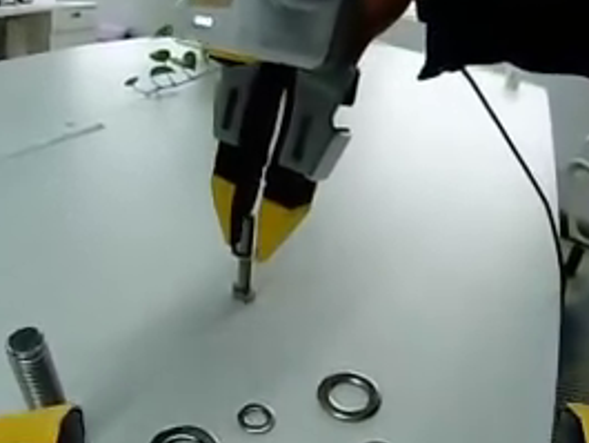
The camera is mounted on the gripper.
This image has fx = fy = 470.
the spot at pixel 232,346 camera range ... 0.277 metres
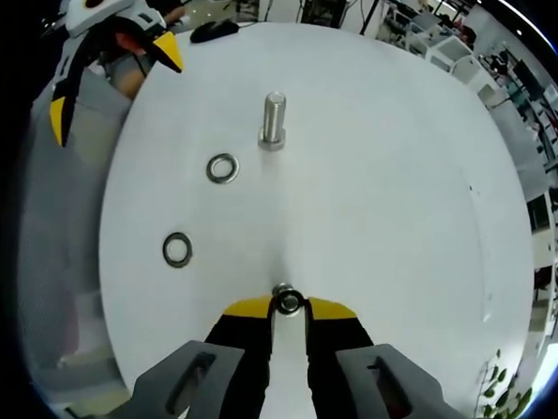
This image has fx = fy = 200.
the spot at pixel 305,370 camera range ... 0.152 metres
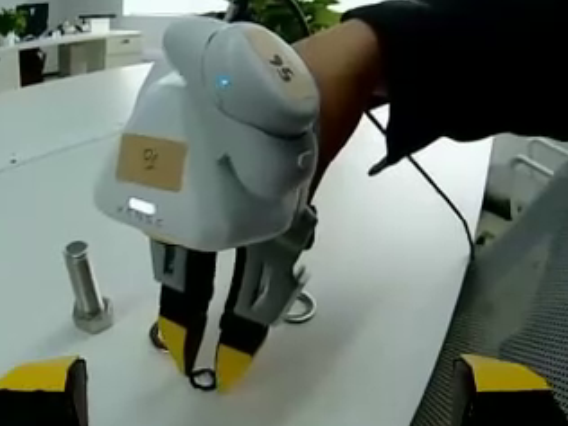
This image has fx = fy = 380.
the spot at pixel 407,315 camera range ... 0.306 metres
